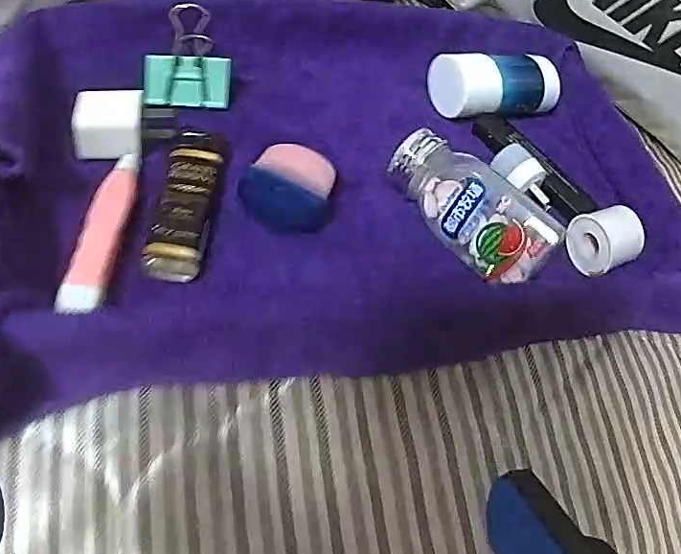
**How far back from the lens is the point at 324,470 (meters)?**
roughly 0.200 m

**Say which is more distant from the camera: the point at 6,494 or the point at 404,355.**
the point at 404,355

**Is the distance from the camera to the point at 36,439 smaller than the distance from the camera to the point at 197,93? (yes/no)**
yes

